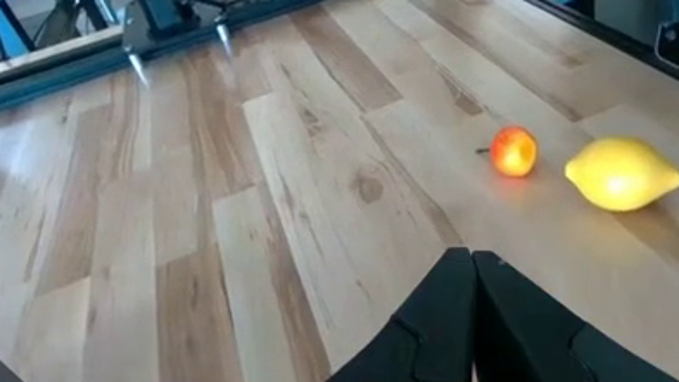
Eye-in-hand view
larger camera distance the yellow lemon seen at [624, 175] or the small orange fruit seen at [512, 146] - the small orange fruit
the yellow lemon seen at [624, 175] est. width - 4.6 centimeters
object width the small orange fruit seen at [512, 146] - 3.1 centimeters
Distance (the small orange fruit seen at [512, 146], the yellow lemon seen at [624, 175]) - 7.9 centimeters
